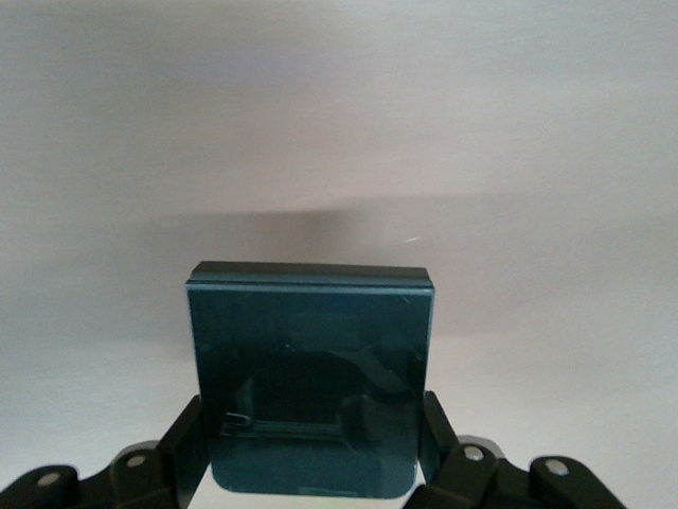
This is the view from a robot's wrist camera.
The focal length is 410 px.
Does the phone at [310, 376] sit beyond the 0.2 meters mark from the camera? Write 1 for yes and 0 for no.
0
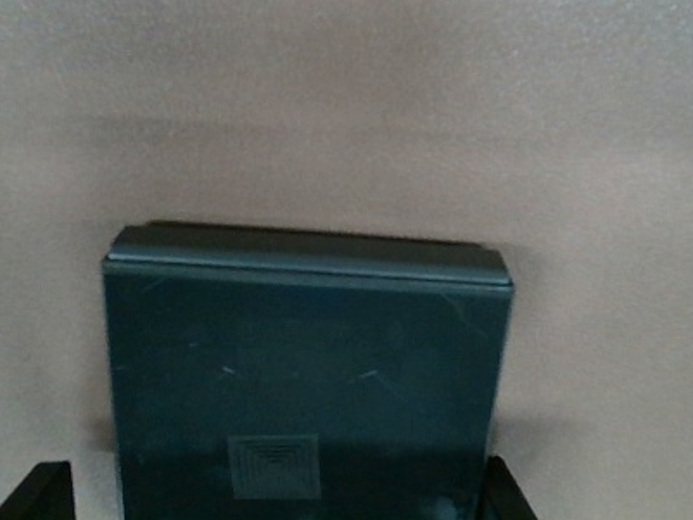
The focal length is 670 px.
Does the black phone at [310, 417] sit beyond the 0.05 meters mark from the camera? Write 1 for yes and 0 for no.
1
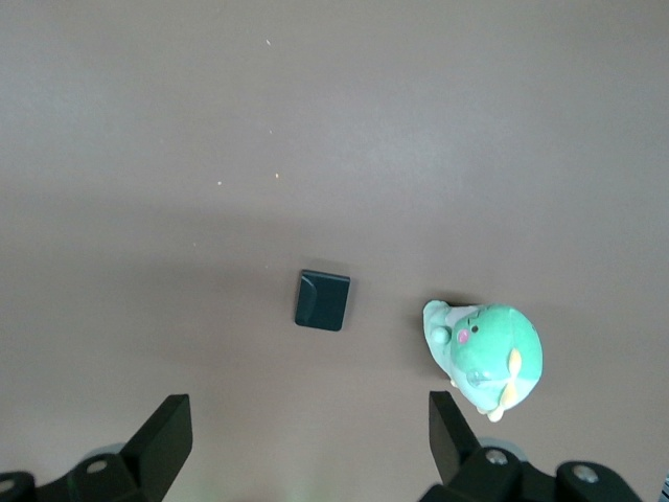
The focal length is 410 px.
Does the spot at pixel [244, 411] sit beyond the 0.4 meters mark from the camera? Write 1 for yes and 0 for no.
1
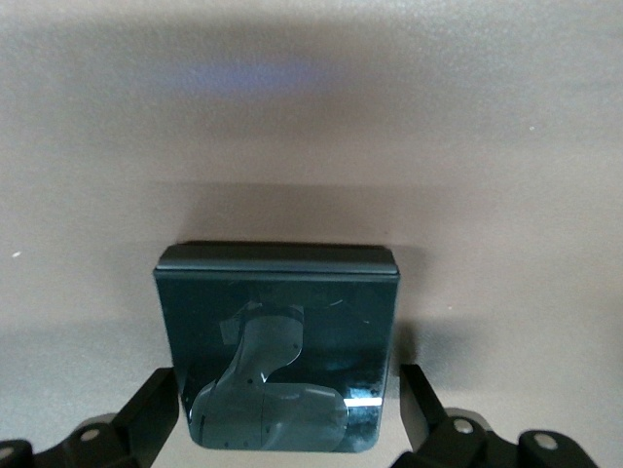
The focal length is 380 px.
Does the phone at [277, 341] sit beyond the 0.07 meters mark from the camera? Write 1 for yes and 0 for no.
1
